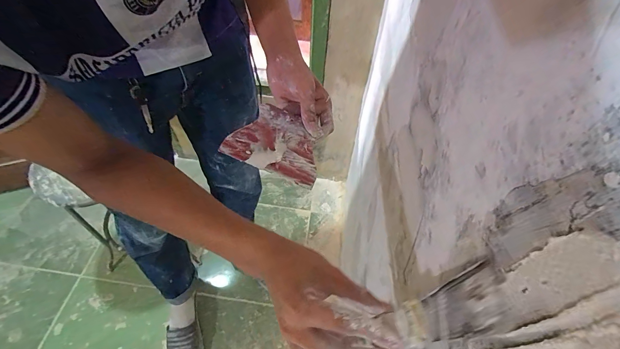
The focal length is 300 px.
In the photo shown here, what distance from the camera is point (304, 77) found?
0.402m

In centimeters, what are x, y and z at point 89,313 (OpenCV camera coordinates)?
(-76.8, 48.4, 103.2)

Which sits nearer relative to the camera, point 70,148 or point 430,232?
point 430,232

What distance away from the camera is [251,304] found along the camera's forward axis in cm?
107.2

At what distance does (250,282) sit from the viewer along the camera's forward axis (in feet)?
3.671

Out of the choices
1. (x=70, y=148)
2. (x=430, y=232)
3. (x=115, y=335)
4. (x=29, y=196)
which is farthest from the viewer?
(x=29, y=196)

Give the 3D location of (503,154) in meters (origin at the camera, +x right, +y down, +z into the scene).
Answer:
(0.111, -0.011, 0.170)

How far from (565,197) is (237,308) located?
1.114 m

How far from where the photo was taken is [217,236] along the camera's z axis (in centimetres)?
32.7

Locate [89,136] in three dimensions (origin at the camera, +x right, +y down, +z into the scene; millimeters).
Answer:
(-247, -43, 332)

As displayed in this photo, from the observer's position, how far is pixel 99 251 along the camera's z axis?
1125 millimetres

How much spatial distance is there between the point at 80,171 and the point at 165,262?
0.633 metres

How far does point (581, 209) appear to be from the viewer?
114mm

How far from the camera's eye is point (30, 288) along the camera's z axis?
1.067 metres

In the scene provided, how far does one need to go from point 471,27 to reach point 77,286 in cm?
139.0

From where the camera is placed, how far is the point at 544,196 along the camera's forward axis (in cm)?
13.5

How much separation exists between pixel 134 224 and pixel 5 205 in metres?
1.078

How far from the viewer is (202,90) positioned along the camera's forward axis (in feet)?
1.742

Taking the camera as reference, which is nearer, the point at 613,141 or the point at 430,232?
the point at 613,141

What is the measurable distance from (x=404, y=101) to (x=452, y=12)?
0.158 metres

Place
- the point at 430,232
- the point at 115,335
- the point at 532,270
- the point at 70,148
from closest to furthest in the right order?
1. the point at 532,270
2. the point at 430,232
3. the point at 70,148
4. the point at 115,335

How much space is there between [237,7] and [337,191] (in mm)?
965

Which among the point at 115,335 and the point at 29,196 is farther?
the point at 29,196
